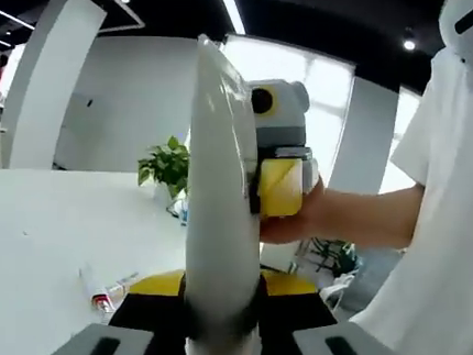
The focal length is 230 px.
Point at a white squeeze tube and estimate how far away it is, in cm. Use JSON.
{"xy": [222, 276], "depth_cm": 8.3}
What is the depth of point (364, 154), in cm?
229.3
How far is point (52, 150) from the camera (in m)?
2.442
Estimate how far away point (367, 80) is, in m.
2.308
